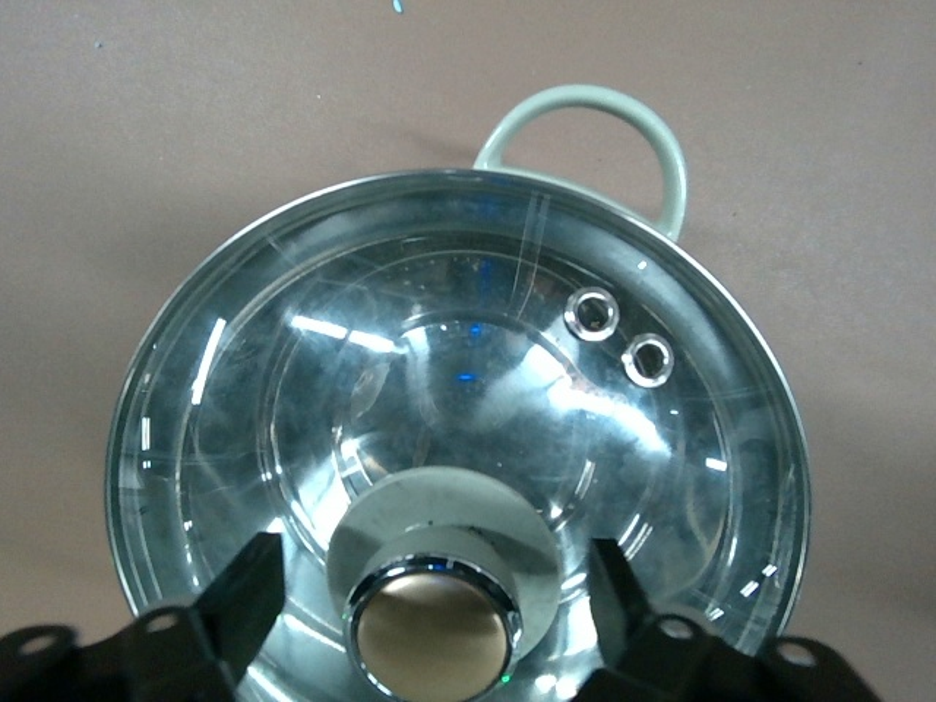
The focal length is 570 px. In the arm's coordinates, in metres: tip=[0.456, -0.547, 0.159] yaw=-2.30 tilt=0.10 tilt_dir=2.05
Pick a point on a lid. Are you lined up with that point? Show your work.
Lid: at (249, 401)
Where the gripper would land: (437, 571)
Error right in the image ≈ -0.074 m
Error up in the image ≈ 0.037 m
Image right, in the arm's axes = (cos(yaw), sin(yaw)) = (cos(-2.30), sin(-2.30)) = (-0.666, -0.746)
Image up, in the arm's axes = (-sin(yaw), cos(yaw)) = (0.746, -0.666)
Move = error right × image right + error up × image up = -0.074 × (-0.666, -0.746) + 0.037 × (0.746, -0.666) = (0.077, 0.031) m
Target = tip + move = (0.456, -0.547) + (0.077, 0.031) = (0.533, -0.516) m
Length of the move = √(0.077² + 0.031²) = 0.083 m
Lined up (within 0.02 m)? 0.083 ≥ 0.02, so no
